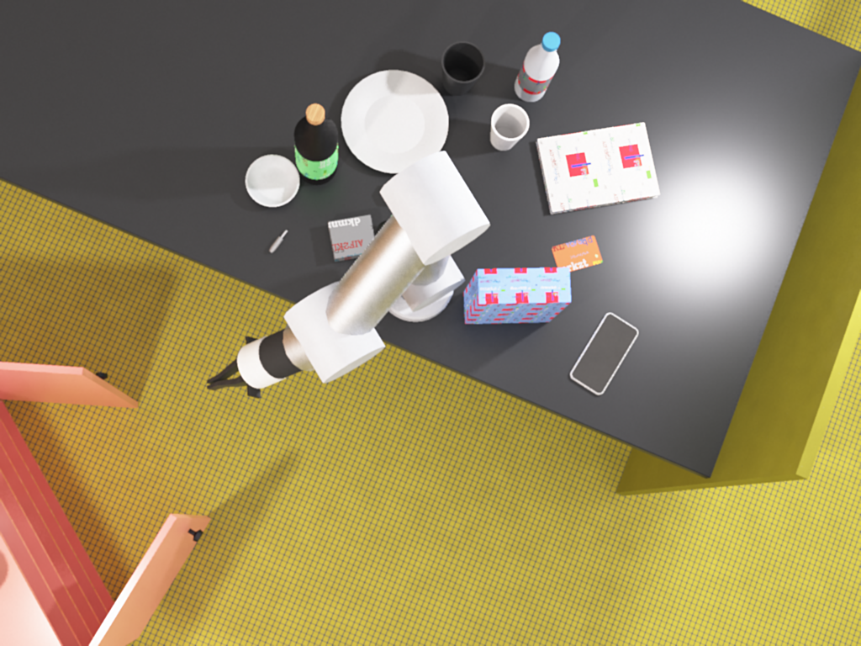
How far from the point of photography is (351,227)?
88.65 inches

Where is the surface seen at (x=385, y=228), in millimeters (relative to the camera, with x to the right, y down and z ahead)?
(-63, -132, 1711)

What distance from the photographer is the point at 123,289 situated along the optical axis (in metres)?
2.965

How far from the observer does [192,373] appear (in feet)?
9.668

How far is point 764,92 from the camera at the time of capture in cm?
239.2

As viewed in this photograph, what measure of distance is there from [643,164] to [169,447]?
1327 mm

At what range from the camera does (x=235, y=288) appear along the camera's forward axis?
2.989 metres

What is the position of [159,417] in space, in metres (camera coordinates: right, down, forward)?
(-0.649, 0.226, 2.924)

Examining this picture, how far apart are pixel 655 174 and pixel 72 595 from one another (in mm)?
1481

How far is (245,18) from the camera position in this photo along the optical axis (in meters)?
2.327

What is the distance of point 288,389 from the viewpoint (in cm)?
296.0

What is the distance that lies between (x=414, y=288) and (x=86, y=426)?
46.84 inches

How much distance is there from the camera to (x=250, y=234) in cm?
226.1

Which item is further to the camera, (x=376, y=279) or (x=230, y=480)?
(x=230, y=480)

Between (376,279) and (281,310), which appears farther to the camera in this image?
(281,310)

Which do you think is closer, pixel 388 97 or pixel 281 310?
pixel 388 97

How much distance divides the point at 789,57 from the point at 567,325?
2.319 feet
